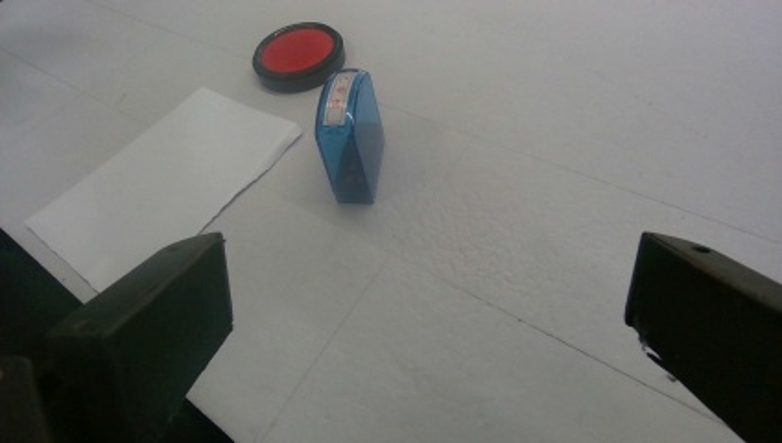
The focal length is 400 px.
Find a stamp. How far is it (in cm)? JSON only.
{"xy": [353, 139], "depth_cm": 18.7}
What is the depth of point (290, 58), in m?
0.294
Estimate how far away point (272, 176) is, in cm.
24.8
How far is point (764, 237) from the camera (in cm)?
18.6
